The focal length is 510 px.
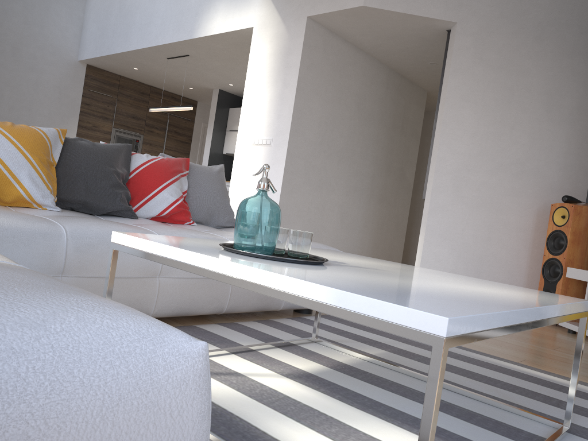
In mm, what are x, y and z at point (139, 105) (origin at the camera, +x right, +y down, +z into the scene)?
(-2727, -2028, 8972)

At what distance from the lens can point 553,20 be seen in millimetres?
4594

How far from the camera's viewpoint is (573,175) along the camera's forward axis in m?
4.63

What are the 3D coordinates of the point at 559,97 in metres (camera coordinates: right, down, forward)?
(2.41, -1.12, 4.61)

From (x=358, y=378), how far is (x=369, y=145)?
4.38 metres

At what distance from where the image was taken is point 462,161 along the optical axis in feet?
15.0

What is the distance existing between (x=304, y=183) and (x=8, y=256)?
3.67m

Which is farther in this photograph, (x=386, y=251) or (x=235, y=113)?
(x=235, y=113)

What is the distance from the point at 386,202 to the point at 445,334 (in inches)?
222

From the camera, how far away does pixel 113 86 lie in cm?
858

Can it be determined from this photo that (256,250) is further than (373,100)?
No

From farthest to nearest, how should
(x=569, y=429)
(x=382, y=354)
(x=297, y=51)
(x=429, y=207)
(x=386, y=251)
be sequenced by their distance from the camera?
(x=386, y=251), (x=297, y=51), (x=429, y=207), (x=382, y=354), (x=569, y=429)

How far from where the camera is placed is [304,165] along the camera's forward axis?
5.15 metres

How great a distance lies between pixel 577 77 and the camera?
4618 millimetres

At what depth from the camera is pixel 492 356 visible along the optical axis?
2599 mm

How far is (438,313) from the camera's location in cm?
87

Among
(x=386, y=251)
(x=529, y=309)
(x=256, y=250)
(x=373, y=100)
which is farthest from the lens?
(x=386, y=251)

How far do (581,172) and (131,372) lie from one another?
4992mm

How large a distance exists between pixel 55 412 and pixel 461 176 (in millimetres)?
4481

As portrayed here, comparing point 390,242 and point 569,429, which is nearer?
point 569,429

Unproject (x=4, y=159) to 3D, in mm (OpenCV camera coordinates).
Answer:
(-1265, -265, 2224)

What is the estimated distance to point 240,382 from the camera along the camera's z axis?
1.65 meters

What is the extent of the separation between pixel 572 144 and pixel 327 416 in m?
4.17
